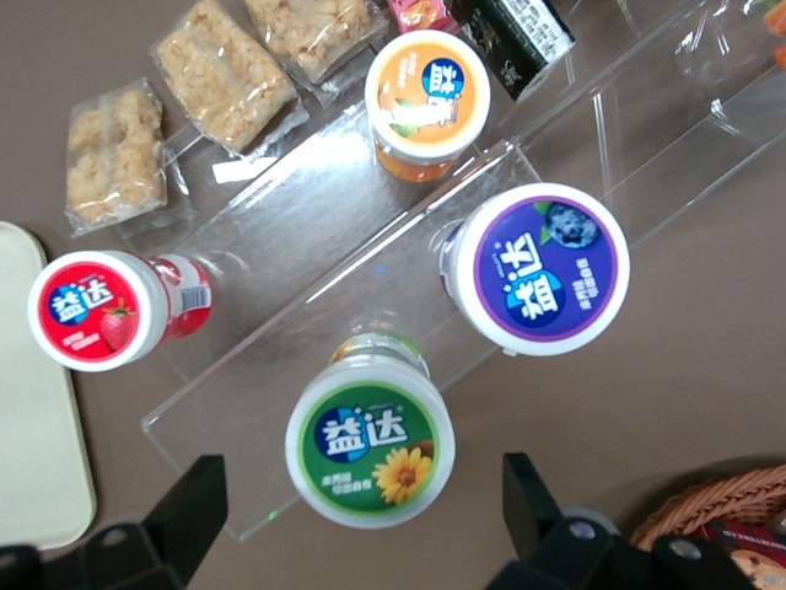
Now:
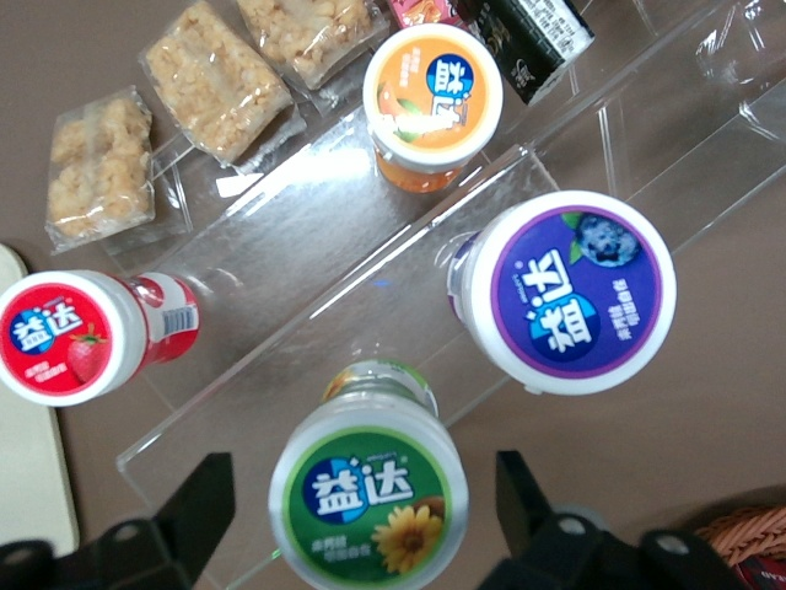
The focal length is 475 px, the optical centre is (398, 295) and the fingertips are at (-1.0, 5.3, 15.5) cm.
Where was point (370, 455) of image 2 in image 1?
[371, 405]
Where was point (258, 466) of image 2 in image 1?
[270, 426]
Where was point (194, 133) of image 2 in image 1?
[204, 123]
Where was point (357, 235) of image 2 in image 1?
[358, 221]
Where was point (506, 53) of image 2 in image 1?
[496, 54]
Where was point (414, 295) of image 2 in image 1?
[409, 275]
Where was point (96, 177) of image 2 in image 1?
[112, 165]
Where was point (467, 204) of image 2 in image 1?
[458, 193]
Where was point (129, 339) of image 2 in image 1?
[154, 313]
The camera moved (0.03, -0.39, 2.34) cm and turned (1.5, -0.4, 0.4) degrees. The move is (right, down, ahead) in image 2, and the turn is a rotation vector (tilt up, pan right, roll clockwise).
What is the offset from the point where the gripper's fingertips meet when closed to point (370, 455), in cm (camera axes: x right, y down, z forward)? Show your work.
Same point in image 1: (371, 405)
Lens distortion: small
Without the rotation = (371, 405) rotated by (-1.5, 0.4, -0.4) degrees = (375, 418)
Parallax in y = 418 - 455 = -37 px
Pixels from centre = 418 - 295 = 123 px
Depth = (focal length * move down - pixels from centre * move ahead) / parallax = (475 * (-0.39) - 123 * 2.34) / (-37) = (-185.25 - 287.82) / (-37) = -473.07 / (-37) = 12.8 cm
Right of the camera = (x - centre x) * depth / focal length = (370 - 398) * 12.8 / 475 = -0.8 cm
Down from the camera = (y - centre y) * depth / focal length = (455 - 295) * 12.8 / 475 = 4.3 cm
Offset = (right, down, depth) - fingertips = (-0.8, 4.3, 12.8) - (-1.0, 5.3, 15.5) = (0.2, -1.0, -2.7) cm
Would closing now pinch that exact spot? maybe
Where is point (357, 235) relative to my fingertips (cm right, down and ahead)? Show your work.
Same point in image 1: (358, 221)
Lens distortion: small
Without the rotation = (358, 221) rotated by (-1.5, 0.4, -0.4) degrees = (361, 234)
Parallax in x = 361 - 357 = 4 px, too small to triangulate
Depth by eye: about 35.2 cm
Right of the camera = (x - centre x) * depth / focal length = (357 - 398) * 35.2 / 475 = -3.0 cm
Down from the camera = (y - centre y) * depth / focal length = (235 - 295) * 35.2 / 475 = -4.4 cm
Offset = (right, down, depth) - fingertips = (-3.0, -4.4, 35.2) - (-1.0, 5.3, 15.5) = (-2.0, -9.7, 19.7) cm
Would closing now pinch that exact spot? no
